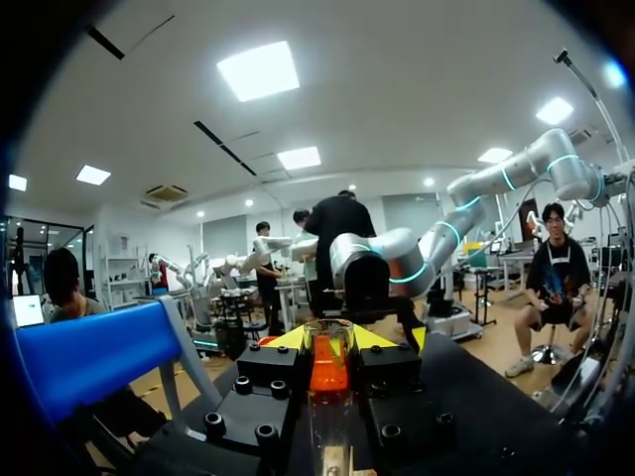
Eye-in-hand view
**How far is the surface at <442, 176> from me, looking through this camera?
A: 3.94 metres B: 7.93 metres**
A

**depth from camera for the surface at <284, 300>
A: 12.91 metres B: 6.02 metres C: 2.81 metres**
C

**Can you measure the surface at <337, 191> to the surface at <432, 216>?
A: 5.81 metres B: 2.70 metres**
B

**How far does the surface at <337, 191> lie from the point of view of this shot?
A: 4.67 metres B: 21.36 metres C: 9.99 metres**
A

